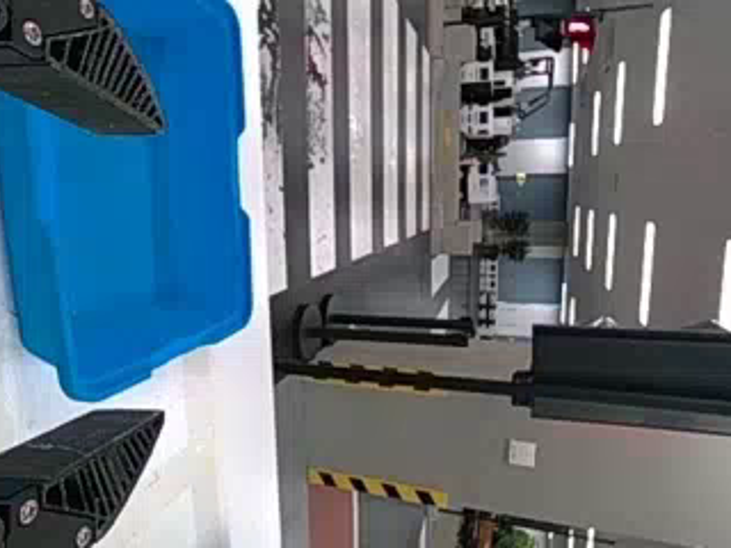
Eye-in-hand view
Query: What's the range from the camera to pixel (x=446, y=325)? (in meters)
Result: 2.745 m
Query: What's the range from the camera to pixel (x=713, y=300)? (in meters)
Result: 4.222 m
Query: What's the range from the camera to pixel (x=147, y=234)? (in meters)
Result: 0.490 m
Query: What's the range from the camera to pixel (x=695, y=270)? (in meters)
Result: 4.610 m
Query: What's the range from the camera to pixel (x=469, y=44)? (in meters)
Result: 6.658 m
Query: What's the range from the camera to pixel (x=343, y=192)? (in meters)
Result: 3.354 m
